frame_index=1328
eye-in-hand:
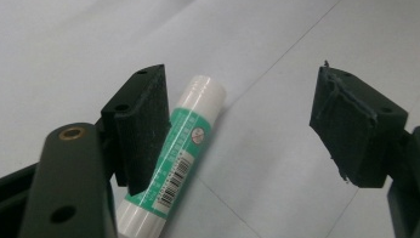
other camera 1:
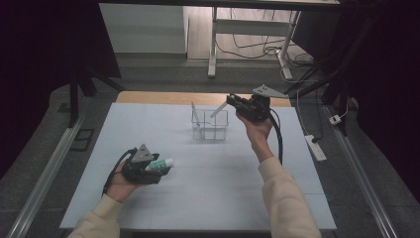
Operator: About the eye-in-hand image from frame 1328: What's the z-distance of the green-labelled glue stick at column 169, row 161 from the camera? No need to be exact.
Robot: 6 in.
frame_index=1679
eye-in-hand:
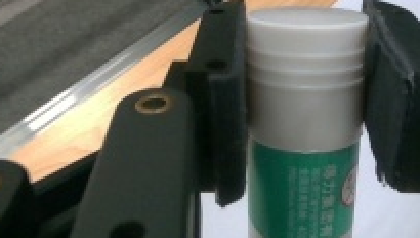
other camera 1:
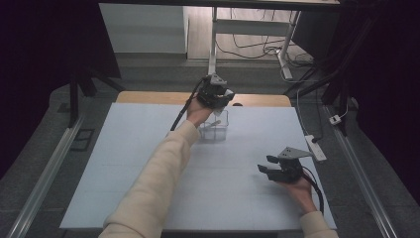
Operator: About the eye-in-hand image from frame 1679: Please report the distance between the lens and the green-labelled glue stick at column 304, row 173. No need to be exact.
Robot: 4 in.
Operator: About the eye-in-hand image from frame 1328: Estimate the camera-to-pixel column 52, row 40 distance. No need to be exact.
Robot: 9 in.
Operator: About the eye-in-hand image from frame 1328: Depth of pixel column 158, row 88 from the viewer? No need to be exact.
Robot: 4 in.
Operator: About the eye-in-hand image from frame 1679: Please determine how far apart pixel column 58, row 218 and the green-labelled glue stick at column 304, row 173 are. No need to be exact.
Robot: 2 in.
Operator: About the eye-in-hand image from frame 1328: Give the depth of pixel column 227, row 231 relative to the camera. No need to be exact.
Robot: 6 in.
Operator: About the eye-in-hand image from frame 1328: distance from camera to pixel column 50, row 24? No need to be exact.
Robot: 9 in.
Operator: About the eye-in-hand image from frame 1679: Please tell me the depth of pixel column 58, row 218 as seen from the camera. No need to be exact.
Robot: 3 in.
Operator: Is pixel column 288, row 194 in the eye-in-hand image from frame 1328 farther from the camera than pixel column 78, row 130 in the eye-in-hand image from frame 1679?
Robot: No.
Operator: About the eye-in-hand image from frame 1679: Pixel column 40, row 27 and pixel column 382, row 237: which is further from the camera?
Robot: Pixel column 40, row 27.
